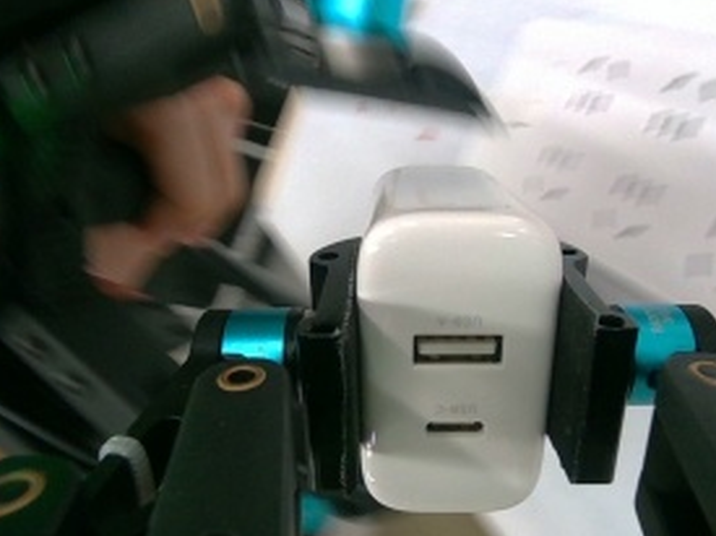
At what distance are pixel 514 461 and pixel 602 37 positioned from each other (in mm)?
197

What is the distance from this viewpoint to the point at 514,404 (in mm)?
93

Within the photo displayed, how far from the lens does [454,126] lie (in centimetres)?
34.4

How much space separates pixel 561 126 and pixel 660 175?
0.180ft

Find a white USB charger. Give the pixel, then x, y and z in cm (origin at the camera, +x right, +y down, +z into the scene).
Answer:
(456, 339), at (1.6, 1.2, 9.1)

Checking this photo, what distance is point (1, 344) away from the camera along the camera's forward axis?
119mm

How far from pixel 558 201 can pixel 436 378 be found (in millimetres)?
158

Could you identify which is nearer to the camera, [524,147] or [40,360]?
[40,360]

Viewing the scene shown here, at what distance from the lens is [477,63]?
0.34m

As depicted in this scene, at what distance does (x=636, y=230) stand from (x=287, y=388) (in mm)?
166

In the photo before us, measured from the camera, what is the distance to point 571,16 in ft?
0.93

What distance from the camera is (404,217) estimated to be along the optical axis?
0.09 metres

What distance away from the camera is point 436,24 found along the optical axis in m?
0.39

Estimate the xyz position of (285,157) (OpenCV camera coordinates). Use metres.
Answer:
(-0.070, -0.107, 0.559)

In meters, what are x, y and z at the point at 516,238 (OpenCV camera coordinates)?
(0.025, -0.005, 0.086)

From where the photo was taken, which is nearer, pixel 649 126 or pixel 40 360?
pixel 40 360

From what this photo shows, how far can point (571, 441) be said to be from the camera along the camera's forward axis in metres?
0.09

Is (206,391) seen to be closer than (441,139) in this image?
Yes
